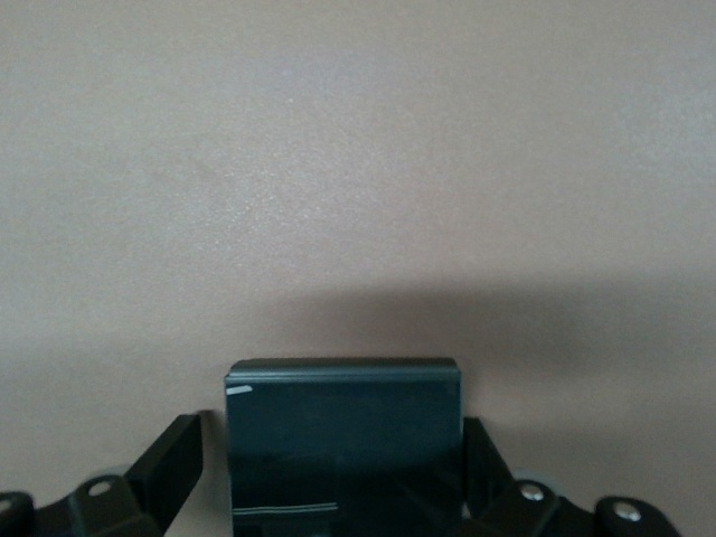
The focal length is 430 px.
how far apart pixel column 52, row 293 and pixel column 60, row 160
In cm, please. 4.6 cm
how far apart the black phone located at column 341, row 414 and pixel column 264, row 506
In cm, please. 3.7 cm
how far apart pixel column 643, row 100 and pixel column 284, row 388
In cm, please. 14.4 cm
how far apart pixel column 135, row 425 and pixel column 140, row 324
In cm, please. 3.5 cm
